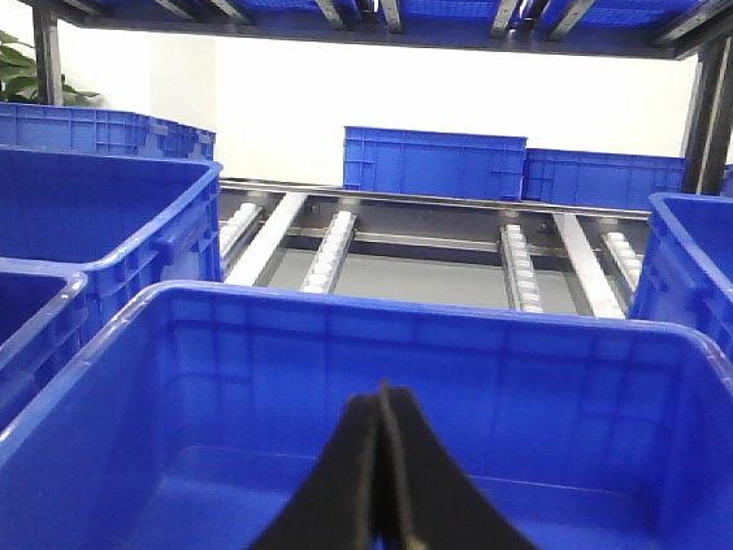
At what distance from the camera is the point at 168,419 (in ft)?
1.74

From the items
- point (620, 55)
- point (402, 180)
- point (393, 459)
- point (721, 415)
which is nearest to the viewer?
point (393, 459)

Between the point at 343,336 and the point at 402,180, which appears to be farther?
the point at 402,180

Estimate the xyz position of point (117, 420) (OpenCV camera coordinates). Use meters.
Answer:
(-0.172, 0.100, 0.447)

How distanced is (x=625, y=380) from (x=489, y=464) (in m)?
0.13

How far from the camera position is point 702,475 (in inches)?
16.77

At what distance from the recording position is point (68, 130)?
1523 millimetres

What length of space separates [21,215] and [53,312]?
1.535 feet

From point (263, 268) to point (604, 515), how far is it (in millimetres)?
535

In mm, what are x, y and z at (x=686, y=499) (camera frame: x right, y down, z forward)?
(222, 156, 444)

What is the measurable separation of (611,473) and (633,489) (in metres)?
0.02

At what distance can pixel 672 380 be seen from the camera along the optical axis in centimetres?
47.1

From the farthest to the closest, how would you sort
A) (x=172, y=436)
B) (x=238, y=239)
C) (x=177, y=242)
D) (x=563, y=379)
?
1. (x=238, y=239)
2. (x=177, y=242)
3. (x=172, y=436)
4. (x=563, y=379)

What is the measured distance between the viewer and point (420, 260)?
110.7 cm

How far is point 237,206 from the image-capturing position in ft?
3.78

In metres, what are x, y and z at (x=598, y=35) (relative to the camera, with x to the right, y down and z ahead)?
(0.665, -0.686, 1.820)

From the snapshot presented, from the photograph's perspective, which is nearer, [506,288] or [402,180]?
[506,288]

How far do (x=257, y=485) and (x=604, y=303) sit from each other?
0.48 m

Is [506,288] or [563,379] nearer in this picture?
[563,379]

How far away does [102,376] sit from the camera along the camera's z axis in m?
0.42

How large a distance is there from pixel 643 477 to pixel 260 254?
1.907ft

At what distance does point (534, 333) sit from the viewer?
1.557ft

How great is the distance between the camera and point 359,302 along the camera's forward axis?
488 millimetres
